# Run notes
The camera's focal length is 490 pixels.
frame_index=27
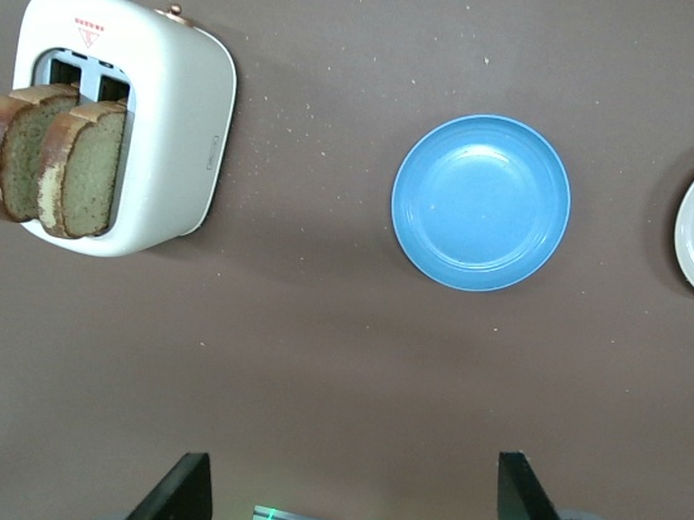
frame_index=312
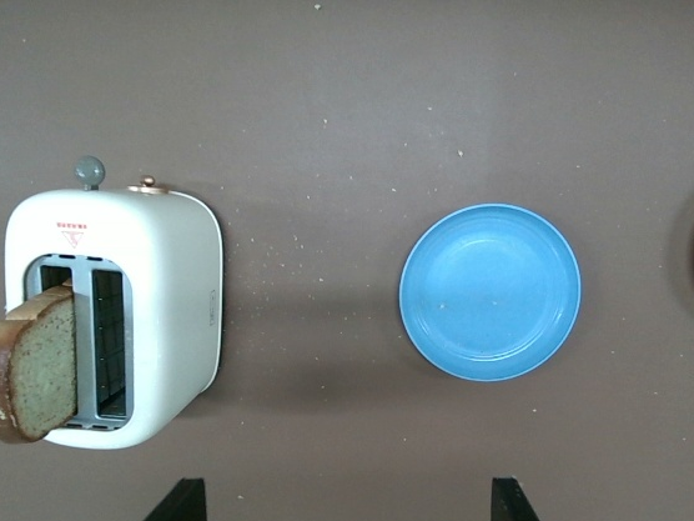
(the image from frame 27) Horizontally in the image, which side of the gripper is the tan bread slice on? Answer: left
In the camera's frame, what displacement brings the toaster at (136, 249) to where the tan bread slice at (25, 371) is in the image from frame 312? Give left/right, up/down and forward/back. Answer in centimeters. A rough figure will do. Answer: 6 to the left; 9 down; 4 back
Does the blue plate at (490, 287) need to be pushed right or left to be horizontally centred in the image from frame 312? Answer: left
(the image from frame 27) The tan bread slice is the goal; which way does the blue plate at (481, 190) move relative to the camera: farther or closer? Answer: closer
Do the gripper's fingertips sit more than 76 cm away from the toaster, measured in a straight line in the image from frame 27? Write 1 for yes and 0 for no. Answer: 0
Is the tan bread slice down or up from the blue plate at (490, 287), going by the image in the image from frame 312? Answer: down
